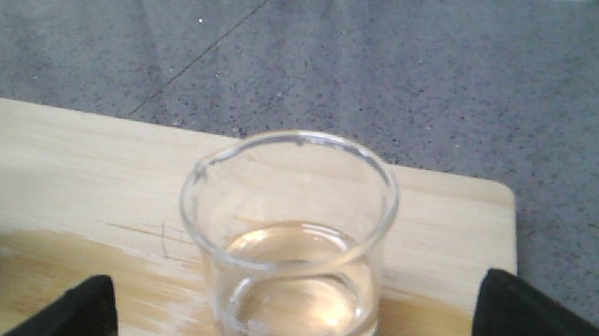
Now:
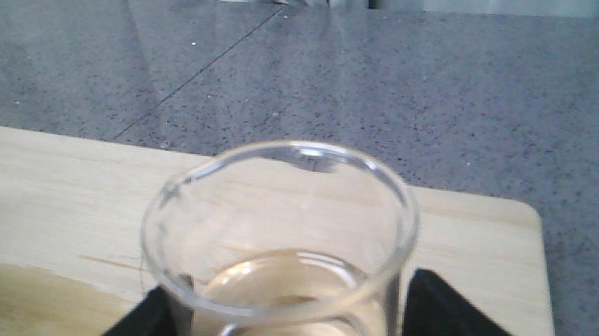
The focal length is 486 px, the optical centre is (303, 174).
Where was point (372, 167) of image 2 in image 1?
[364, 154]
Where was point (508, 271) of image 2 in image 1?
[482, 244]
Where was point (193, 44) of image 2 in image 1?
[200, 21]
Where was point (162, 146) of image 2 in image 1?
[174, 123]
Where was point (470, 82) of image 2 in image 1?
[464, 65]
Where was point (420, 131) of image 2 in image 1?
[414, 114]
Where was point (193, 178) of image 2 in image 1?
[217, 160]
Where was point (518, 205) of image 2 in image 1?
[497, 185]
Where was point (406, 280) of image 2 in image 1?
[393, 250]
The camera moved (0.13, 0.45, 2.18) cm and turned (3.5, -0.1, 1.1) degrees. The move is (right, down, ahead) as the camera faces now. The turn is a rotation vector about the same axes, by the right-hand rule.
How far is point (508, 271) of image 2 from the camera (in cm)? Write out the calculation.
In image 1: (482, 244)
Lens distortion: small
With the camera's turn undone = (482, 244) rotated by (-3.5, 0.1, -1.1) degrees = (486, 271)
Disparity in x = 486 − 508 = -22 px
Pixels from centre = 486 − 303 = 183 px
Depth = (focal length × move right − pixels from centre × move ahead) ÷ disparity = (486 × 0.13 − 183 × 2.18) ÷ (-22) = (63.18 − 398.94) ÷ (-22) = -335.76 ÷ (-22) = 15.3 cm
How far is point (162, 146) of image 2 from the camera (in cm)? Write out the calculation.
In image 1: (174, 123)
Lens distortion: small
With the camera's turn undone = (174, 123) rotated by (-3.5, 0.1, -1.1) degrees = (175, 155)
Disparity in x = 175 − 162 = 13 px
Pixels from centre = 175 − 303 = -128 px
Depth = (focal length × move right − pixels from centre × move ahead) ÷ disparity = (486 × 0.13 − (-128) × 2.18) ÷ 13 = (63.18 − (-279.04)) ÷ 13 = 342.22 ÷ 13 = 26.3 cm
